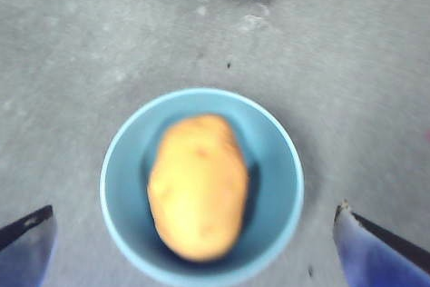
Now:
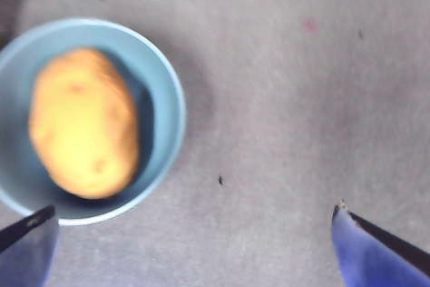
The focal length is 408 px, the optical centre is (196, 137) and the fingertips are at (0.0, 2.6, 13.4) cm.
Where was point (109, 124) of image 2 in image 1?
[222, 193]
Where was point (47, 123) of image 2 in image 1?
[167, 180]
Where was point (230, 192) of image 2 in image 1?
out of view
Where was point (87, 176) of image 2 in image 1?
[191, 238]
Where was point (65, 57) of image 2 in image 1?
[197, 121]
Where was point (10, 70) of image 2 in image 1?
[142, 121]
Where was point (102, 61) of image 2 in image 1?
[228, 131]
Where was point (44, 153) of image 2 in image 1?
[158, 208]
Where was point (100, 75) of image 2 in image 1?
[225, 145]
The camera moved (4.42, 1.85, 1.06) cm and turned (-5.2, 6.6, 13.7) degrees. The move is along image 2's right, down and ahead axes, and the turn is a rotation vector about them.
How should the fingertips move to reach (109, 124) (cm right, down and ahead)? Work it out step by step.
Same point in image 1: (222, 193)
Lens distortion: small
Corrected for the turn = (222, 193) rotated by (5.2, -6.6, -13.7) degrees = (183, 154)
Disparity in x = 183 − 109 = 74 px
Pixels from centre = 183 − 196 = -13 px
Depth = (focal length × move right − pixels from centre × move ahead) ÷ disparity = (408 × 4.42 − (-13) × 1.06) ÷ 74 = (1803.36 − (-13.78)) ÷ 74 = 1817.14 ÷ 74 = 24.6 cm
Right of the camera = (x − centre x) × depth ÷ focal length = (109 − 196) × 24.6 ÷ 408 = -5.2 cm
Down from the camera = (y − centre y) × depth ÷ focal length = (124 − 137) × 24.6 ÷ 408 = -0.8 cm
Offset = (right, down, depth) − fingertips = (-5.2, -0.8, 24.6) − (0.0, 2.6, 13.4) = (-5.2, -3.4, 11.2) cm
Between the fingers? no
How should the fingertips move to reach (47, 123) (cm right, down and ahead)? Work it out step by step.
Same point in image 1: (167, 180)
Lens distortion: small
Corrected for the turn = (167, 180) rotated by (5.2, -6.6, -13.7) degrees = (127, 155)
Disparity in x = 127 − 47 = 80 px
Pixels from centre = 127 − 196 = -69 px
Depth = (focal length × move right − pixels from centre × move ahead) ÷ disparity = (408 × 4.42 − (-69) × 1.06) ÷ 80 = (1803.36 − (-73.14)) ÷ 80 = 1876.5 ÷ 80 = 23.5 cm
Right of the camera = (x − centre x) × depth ÷ focal length = (47 − 196) × 23.5 ÷ 408 = -8.6 cm
Down from the camera = (y − centre y) × depth ÷ focal length = (123 − 137) × 23.5 ÷ 408 = -0.8 cm
Offset = (right, down, depth) − fingertips = (-8.6, -0.8, 23.5) − (0.0, 2.6, 13.4) = (-8.6, -3.4, 10.1) cm
Between the fingers? no
